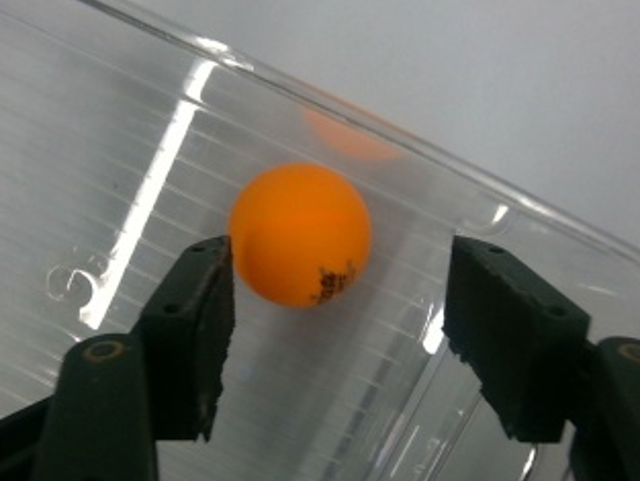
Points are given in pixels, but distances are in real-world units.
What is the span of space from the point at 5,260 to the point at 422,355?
159 millimetres

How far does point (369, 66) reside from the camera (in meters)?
0.153

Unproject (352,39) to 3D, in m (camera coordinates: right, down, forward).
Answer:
(0.011, -0.069, 0.152)

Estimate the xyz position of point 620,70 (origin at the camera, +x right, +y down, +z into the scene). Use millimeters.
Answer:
(100, -57, 151)

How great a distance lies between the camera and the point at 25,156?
0.157 m

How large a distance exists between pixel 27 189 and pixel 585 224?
200 millimetres

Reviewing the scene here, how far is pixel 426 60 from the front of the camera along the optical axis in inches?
6.00

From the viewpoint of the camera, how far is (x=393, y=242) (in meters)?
0.158

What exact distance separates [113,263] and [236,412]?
72 millimetres

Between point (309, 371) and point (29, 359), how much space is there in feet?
0.352

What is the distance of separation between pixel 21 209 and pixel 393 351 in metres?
0.146

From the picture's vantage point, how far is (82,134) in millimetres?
155

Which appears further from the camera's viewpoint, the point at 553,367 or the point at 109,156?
the point at 109,156

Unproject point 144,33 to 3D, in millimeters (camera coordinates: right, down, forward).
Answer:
(-62, -73, 153)

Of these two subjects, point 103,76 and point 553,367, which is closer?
point 553,367

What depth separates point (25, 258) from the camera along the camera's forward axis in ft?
0.527

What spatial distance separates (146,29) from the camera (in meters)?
0.153

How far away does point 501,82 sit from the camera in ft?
0.501

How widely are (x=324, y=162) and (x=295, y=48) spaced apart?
0.041 m

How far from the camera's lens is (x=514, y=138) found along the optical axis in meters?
0.154

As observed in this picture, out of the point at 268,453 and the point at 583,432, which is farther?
the point at 268,453
